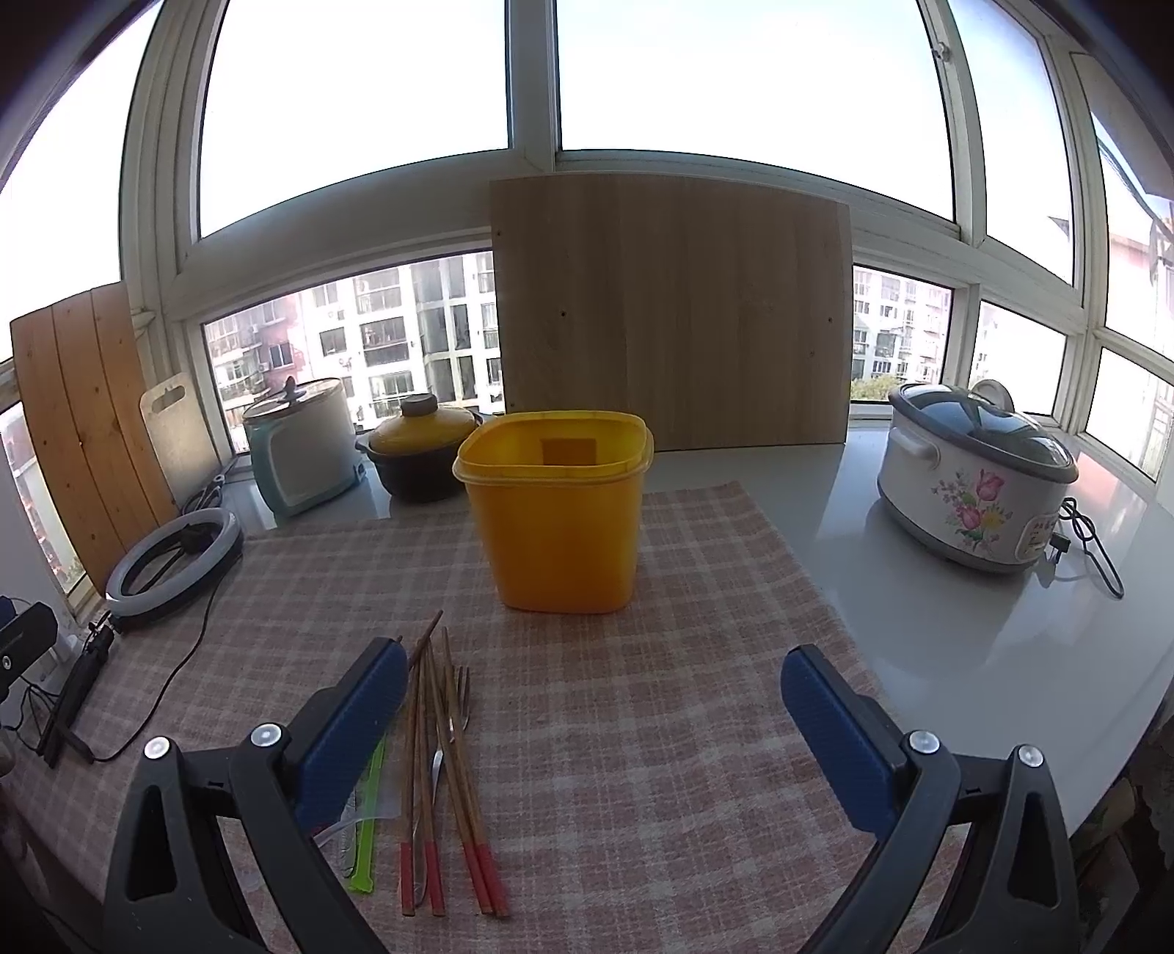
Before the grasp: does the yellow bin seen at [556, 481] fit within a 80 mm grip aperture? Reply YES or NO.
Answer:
NO
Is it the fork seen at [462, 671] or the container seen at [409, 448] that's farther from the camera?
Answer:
The container lies farther out.
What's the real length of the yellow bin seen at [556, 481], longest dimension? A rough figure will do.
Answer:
Roughly 174 mm at its longest.
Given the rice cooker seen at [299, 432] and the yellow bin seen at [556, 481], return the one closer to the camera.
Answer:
The yellow bin is nearer.
